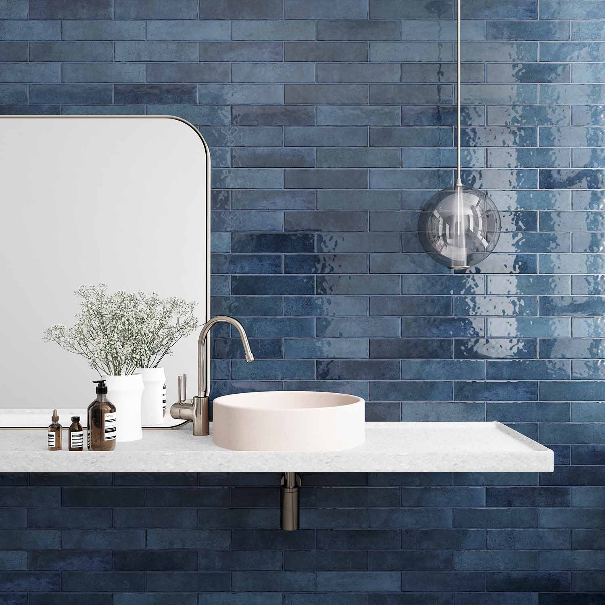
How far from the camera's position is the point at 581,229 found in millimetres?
2004

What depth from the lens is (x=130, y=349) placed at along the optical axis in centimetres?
174

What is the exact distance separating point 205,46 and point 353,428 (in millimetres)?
1402

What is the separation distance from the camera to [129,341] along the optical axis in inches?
69.3

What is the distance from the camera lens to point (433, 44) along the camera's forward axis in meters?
2.01

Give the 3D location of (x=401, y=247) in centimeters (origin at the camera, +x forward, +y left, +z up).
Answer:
(201, -35, 19)

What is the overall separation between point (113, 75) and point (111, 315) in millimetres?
874

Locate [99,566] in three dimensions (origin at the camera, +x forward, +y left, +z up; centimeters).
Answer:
(198, 70, -92)

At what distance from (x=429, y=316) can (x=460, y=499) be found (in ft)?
2.13

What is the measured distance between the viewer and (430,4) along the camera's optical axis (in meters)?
2.02

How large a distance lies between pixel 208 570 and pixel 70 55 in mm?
1864

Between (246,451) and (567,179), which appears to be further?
(567,179)

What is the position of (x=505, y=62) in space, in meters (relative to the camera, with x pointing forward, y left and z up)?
(2.01, -0.71, 0.84)

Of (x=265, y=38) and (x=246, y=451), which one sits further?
(x=265, y=38)

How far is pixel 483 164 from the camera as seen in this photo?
2.01m

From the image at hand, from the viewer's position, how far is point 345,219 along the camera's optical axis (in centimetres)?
201

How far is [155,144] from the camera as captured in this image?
200 centimetres

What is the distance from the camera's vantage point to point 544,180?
2.01 meters

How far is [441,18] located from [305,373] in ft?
4.40

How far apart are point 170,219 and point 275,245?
378mm
